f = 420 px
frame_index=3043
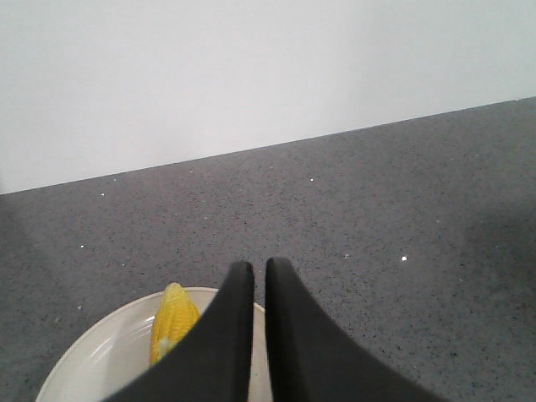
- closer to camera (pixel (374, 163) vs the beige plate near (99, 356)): The beige plate near (99, 356)
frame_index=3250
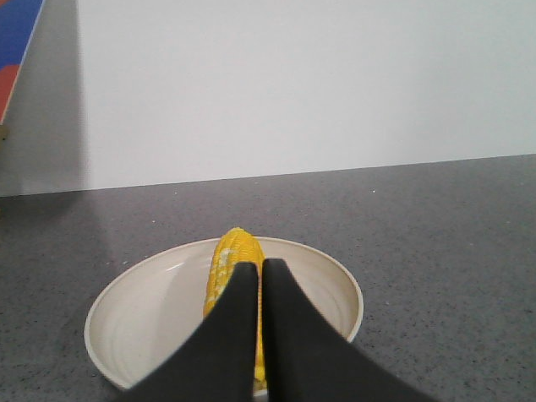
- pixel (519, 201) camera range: 51.7 centimetres
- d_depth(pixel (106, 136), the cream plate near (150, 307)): 32.0 centimetres
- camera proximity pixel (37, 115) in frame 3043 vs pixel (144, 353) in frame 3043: Pixel (144, 353) in frame 3043
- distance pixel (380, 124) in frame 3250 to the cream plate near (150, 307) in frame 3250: 48.7 centimetres
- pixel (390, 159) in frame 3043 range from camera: 56.6 centimetres
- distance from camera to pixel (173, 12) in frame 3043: 51.2 centimetres
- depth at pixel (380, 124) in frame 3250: 66.9 centimetres
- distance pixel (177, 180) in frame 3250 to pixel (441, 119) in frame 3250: 43.6 centimetres
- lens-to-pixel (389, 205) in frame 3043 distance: 48.4 centimetres
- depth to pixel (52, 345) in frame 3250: 31.7 centimetres
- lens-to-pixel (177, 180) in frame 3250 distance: 66.8 centimetres
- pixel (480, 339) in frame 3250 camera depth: 29.4 centimetres
